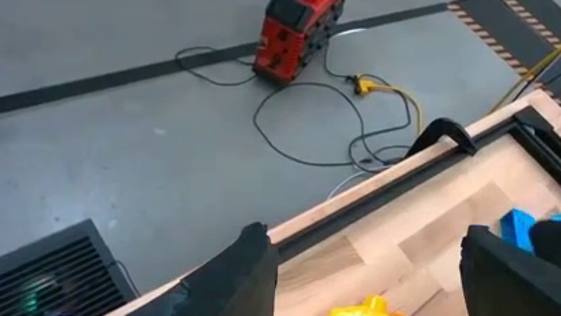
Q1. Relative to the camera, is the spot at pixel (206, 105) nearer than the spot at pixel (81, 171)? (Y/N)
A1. N

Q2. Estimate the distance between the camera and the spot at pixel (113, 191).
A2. ~1.45m

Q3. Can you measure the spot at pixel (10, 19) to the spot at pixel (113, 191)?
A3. ~0.85m

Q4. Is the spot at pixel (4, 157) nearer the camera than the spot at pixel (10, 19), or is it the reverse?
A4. the spot at pixel (4, 157)

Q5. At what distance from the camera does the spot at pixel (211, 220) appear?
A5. ~1.46m

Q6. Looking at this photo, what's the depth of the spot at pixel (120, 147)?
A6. ~1.55m

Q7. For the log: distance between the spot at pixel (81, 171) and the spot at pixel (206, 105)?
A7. ~0.50m

